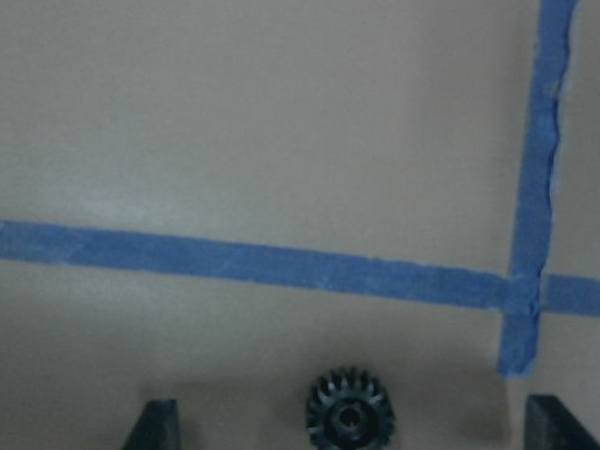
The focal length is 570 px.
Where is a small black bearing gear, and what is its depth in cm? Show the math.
Position in the image: (347, 406)
Edge pixels: (307, 416), (394, 416)
Size in the image = 394 - 307 = 87 px
Physical size ~ 2.2 cm
Depth = focal length * physical size / size in the image = 570 * 2.2 / 87 = 14.4 cm
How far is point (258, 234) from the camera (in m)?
0.148
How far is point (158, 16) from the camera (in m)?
0.146
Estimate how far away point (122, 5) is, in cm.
14.6
